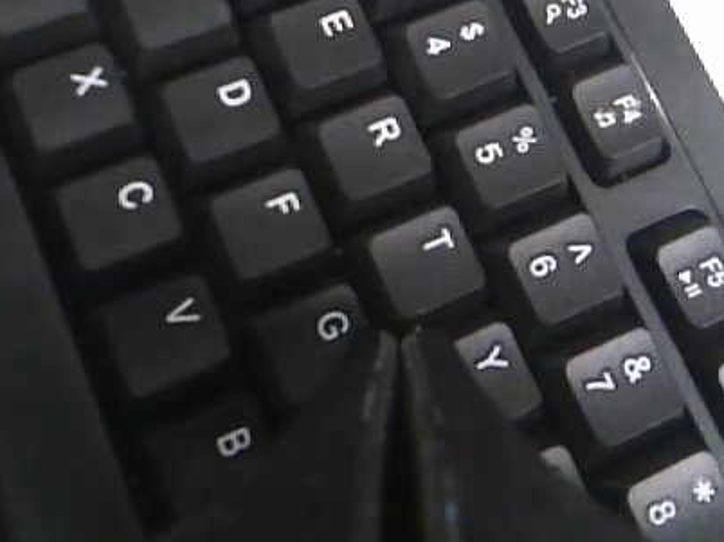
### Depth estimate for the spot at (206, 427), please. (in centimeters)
12.3 cm

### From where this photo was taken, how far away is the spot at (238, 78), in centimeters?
13.1 cm

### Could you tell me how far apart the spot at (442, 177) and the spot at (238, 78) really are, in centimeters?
3.4 cm

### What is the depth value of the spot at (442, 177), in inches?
5.3 in

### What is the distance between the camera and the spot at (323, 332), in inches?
5.0 in

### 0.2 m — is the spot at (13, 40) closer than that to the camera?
yes

